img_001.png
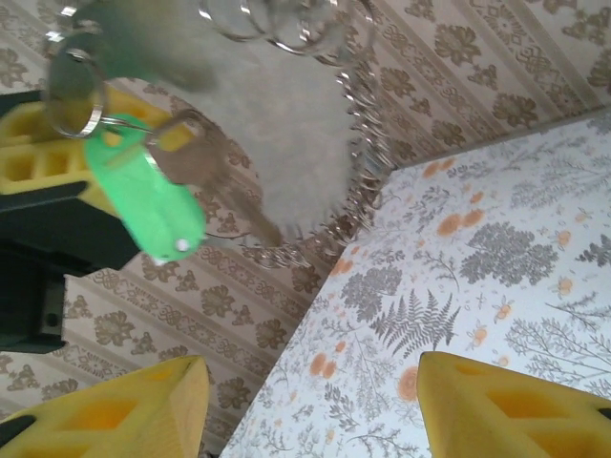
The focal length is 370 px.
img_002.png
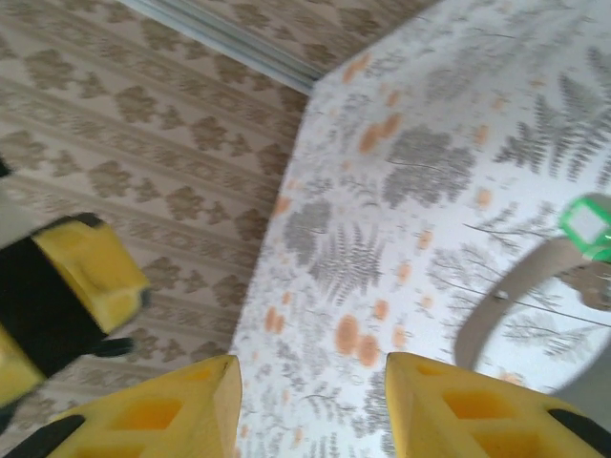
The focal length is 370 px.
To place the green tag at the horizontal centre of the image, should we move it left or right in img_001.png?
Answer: right
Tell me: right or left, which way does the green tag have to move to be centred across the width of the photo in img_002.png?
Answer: left
